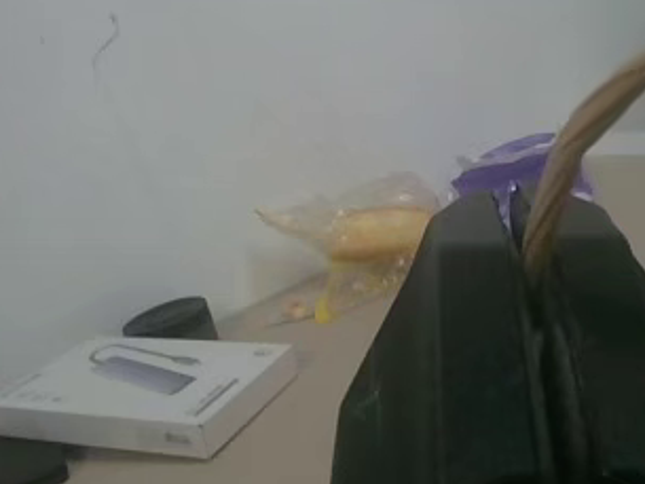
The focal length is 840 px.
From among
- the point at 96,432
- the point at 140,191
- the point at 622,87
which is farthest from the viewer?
the point at 140,191

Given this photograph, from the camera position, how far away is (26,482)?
52.0 centimetres

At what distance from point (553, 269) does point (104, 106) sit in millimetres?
632

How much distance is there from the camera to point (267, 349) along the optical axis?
566 mm

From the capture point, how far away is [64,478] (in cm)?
53.0

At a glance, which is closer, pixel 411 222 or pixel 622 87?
pixel 622 87

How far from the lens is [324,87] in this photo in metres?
0.76

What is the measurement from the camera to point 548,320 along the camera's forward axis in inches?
2.70

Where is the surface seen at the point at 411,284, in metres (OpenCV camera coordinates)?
(0.008, 0.004, 0.075)

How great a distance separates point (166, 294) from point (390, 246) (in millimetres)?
185

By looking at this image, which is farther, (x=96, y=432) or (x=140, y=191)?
(x=140, y=191)

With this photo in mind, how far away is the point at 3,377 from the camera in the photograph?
2.109 ft

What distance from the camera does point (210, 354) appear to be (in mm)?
573

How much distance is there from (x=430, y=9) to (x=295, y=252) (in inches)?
10.95

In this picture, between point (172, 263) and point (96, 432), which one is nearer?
point (96, 432)

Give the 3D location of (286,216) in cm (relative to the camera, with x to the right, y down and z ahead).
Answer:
(-2.8, -2.2, 69.4)

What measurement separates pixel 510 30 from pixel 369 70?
18.3 centimetres

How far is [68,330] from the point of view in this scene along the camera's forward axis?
0.66 metres

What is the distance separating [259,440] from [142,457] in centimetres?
7.6

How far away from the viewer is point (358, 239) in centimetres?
66.1

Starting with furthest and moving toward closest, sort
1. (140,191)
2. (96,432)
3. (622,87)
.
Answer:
(140,191)
(96,432)
(622,87)

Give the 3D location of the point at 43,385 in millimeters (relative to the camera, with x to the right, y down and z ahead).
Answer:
(-179, 92, 579)

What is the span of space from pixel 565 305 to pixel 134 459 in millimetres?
493
